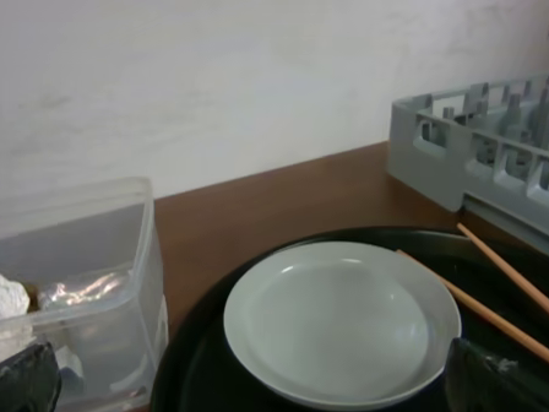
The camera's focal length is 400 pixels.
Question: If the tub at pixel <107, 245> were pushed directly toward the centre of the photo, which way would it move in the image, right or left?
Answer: right

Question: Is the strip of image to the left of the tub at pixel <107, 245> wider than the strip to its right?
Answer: no

